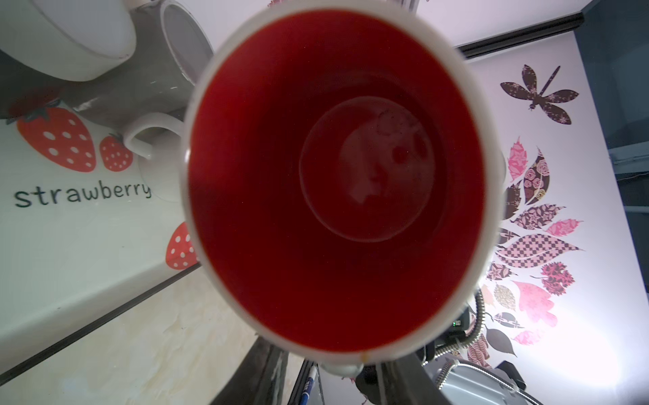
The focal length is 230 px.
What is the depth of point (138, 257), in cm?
23.8
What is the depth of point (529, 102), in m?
0.672
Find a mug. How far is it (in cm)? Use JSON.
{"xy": [149, 85], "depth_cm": 19.4}
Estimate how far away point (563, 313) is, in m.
0.633
